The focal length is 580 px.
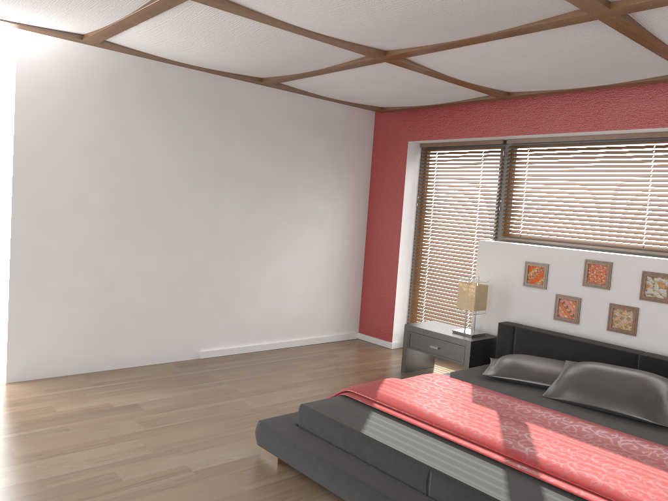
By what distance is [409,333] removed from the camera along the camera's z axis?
501 cm

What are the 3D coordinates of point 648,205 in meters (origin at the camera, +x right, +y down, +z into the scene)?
(2.30, -0.33, 4.23)

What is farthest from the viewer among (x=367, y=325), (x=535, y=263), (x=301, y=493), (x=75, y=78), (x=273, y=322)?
(x=367, y=325)

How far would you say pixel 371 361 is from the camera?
5344 millimetres

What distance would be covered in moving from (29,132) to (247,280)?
214 cm

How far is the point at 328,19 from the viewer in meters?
2.94

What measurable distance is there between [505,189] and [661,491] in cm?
325

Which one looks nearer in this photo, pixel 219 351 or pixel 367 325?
pixel 219 351

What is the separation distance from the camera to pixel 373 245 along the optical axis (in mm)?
6123

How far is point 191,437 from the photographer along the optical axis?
3.36 meters

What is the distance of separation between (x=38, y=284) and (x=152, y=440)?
5.25ft

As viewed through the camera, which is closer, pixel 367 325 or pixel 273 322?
pixel 273 322

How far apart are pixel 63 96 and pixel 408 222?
332cm

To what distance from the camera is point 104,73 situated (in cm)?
427

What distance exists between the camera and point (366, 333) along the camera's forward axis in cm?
619

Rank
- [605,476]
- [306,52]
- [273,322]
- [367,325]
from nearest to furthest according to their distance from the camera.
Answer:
[605,476], [306,52], [273,322], [367,325]

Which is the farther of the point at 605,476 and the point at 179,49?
the point at 179,49

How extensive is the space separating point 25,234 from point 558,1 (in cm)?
361

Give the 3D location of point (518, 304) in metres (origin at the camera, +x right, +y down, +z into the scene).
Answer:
(1.50, 0.44, 4.72)

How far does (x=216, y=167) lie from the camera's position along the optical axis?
195 inches

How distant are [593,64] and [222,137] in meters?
2.94

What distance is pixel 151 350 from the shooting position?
15.6 ft

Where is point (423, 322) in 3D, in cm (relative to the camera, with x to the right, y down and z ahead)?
(80, 65, 519)
